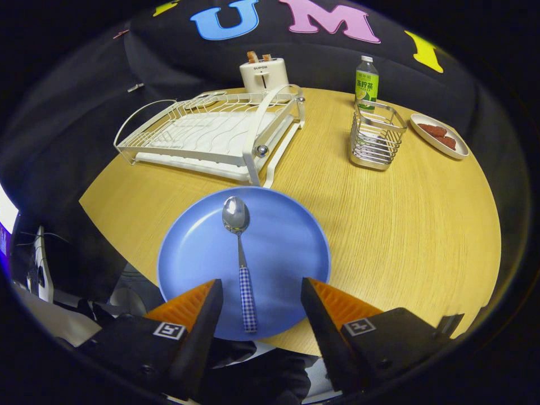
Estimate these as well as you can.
The nearer to the camera, of the spot at pixel x=163, y=91 and the plate at pixel x=286, y=247, is the plate at pixel x=286, y=247.
Measured from the camera, the closer of the spot at pixel x=192, y=316 and the spoon at pixel x=241, y=258 is the spot at pixel x=192, y=316.
Judging by eye, the spot at pixel x=391, y=173 is 25 cm from the camera.
Measured from the camera, the spot at pixel x=366, y=198 is 23 cm away.
